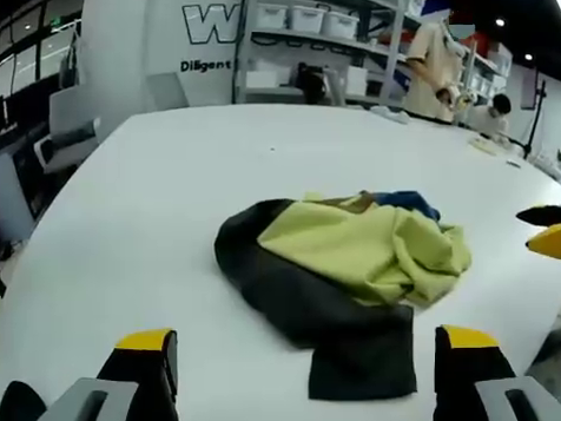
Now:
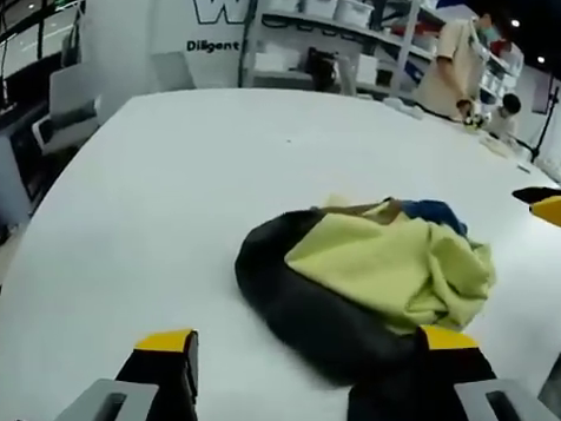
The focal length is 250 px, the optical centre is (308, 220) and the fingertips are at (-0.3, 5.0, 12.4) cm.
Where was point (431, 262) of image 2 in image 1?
[396, 240]
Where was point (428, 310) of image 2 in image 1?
[393, 284]
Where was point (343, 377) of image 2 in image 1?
[307, 340]
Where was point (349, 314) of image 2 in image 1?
[316, 286]
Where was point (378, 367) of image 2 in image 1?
[341, 332]
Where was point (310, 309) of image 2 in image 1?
[277, 279]
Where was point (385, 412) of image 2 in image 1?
[350, 376]
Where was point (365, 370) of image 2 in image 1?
[329, 336]
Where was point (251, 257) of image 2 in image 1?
[228, 239]
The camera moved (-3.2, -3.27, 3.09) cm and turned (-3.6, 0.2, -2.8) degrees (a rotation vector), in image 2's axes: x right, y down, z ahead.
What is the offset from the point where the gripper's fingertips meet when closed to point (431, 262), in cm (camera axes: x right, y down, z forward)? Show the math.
Same point in image 1: (396, 240)
Lens distortion: too large to triangulate
Estimated depth ≈ 23.6 cm
Right of the camera ≈ 12.9 cm
Down from the camera ≈ 4.4 cm
Offset = (right, down, depth) - fingertips = (12.9, 4.4, 23.6) - (-0.3, 5.0, 12.4) = (13.2, -0.6, 11.2) cm
Would the fingertips close on that exact spot? no
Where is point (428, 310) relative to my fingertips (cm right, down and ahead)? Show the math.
Same point in image 1: (393, 284)
Lens distortion: too large to triangulate
Estimated depth ≈ 20.9 cm
Right of the camera ≈ 11.5 cm
Down from the camera ≈ 8.7 cm
Offset = (right, down, depth) - fingertips = (11.5, 8.7, 20.9) - (-0.3, 5.0, 12.4) = (11.8, 3.7, 8.5) cm
Would the fingertips close on that exact spot? no
